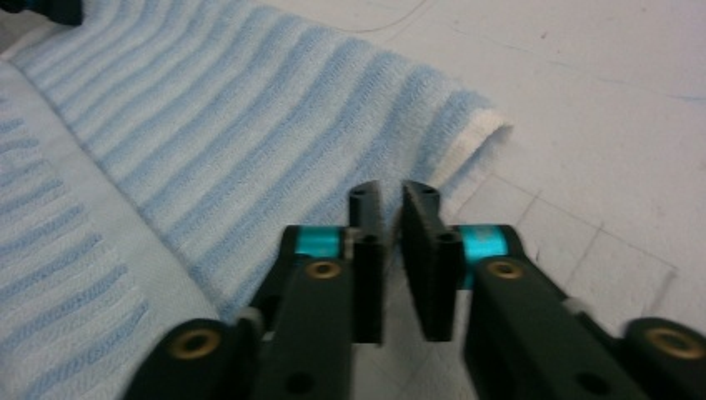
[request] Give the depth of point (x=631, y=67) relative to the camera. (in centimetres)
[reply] 13.4 cm
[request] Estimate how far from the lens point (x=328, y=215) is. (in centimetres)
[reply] 10.6 cm
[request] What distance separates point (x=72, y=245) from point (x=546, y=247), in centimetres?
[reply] 16.0 cm
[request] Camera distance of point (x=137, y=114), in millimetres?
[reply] 172 mm
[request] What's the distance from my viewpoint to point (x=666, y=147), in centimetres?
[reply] 11.6 cm
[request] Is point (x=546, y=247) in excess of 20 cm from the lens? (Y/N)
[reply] N
